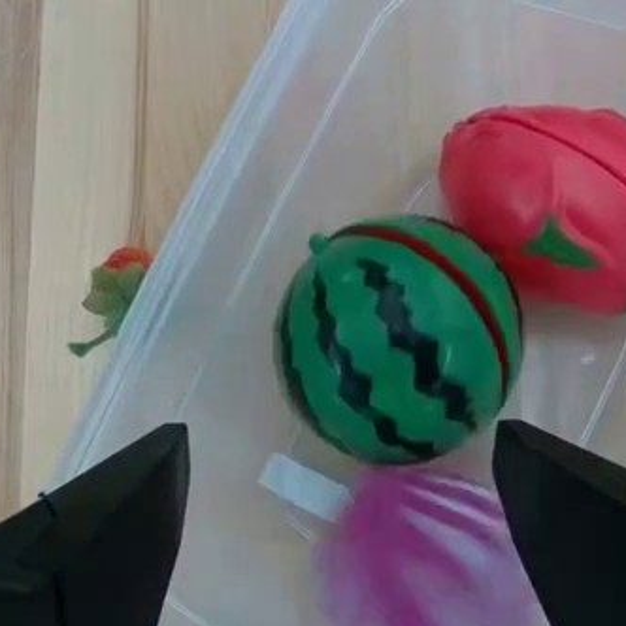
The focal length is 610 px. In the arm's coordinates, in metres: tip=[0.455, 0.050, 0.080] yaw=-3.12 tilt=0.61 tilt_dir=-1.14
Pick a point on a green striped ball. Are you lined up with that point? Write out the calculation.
Green striped ball: pixel (398, 340)
Going straight down, the gripper lands at: (366, 449)
Gap right in the picture ~ 0.009 m
Gap up in the picture ~ 0.023 m
Picture right, in the arm's axes = (cos(yaw), sin(yaw)) = (cos(-3.12), sin(-3.12)) = (-1.000, -0.022)
Picture up, in the arm's axes = (-sin(yaw), cos(yaw)) = (0.022, -1.000)
Move = gap right * picture right + gap up * picture up = 0.009 * (-1.000, -0.022) + 0.023 * (0.022, -1.000) = (-0.008, -0.023) m
Target = tip + move = (0.455, 0.050) + (-0.008, -0.023) = (0.447, 0.027) m
Length of the move = sqrt((-0.008)**2 + (-0.023)**2) = 0.024 m
Lined up (within 0.02 m)? 0.024 >= 0.02, so no
